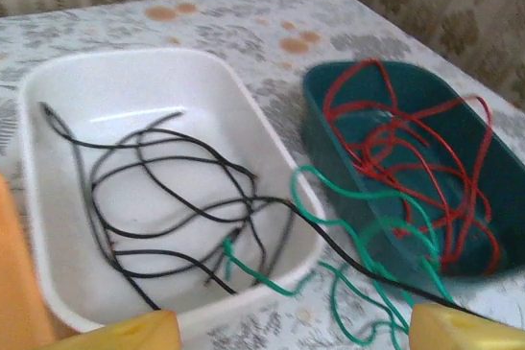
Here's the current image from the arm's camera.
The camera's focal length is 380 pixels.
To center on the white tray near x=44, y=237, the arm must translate left.
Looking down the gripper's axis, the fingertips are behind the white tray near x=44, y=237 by 9.7 cm.
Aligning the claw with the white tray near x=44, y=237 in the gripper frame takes 13.2 cm left and 3.8 cm down.
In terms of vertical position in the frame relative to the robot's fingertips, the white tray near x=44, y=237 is further up.
